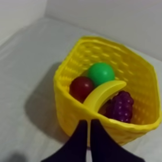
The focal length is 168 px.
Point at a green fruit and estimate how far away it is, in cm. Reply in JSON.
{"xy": [101, 72], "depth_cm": 36.1}
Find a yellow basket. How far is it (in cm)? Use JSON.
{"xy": [138, 77], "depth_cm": 37.5}
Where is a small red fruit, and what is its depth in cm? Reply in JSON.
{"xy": [82, 87], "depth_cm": 34.5}
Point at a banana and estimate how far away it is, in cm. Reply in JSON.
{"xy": [104, 93], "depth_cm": 30.8}
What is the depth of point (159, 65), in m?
0.572
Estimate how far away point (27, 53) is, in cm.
45.8
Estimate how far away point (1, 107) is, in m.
0.309
